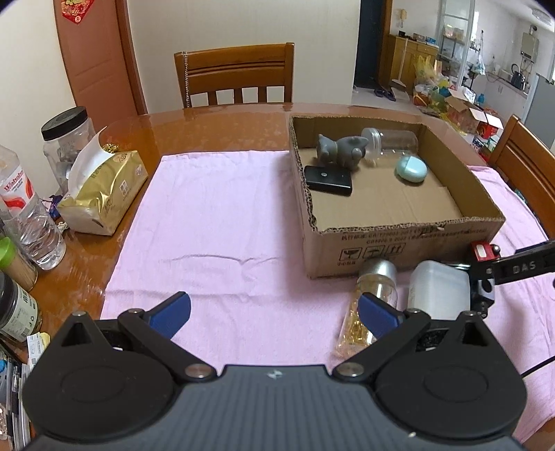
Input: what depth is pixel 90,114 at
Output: 116.5 cm.
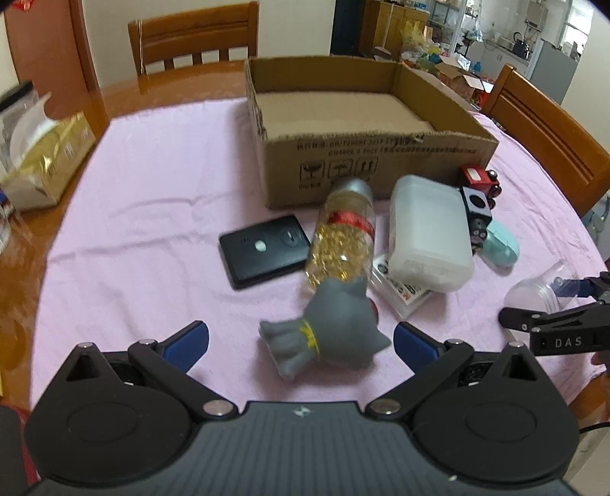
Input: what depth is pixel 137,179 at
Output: 26.6 cm.
